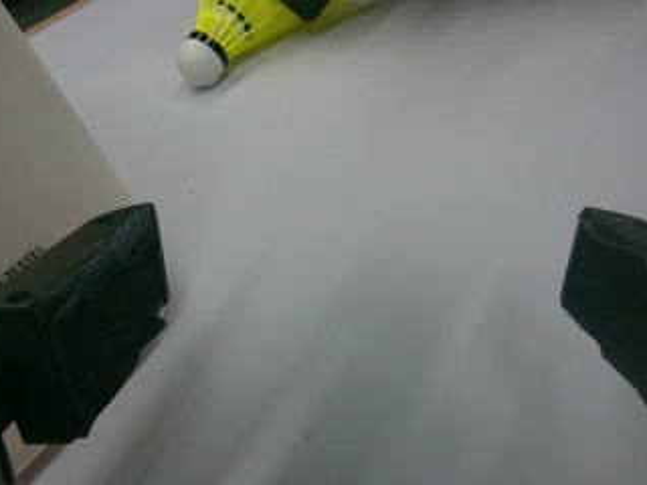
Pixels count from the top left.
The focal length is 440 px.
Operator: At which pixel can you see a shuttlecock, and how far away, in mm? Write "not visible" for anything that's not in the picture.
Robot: (229, 25), 256 mm
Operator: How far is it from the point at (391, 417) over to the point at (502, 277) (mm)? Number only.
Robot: 60
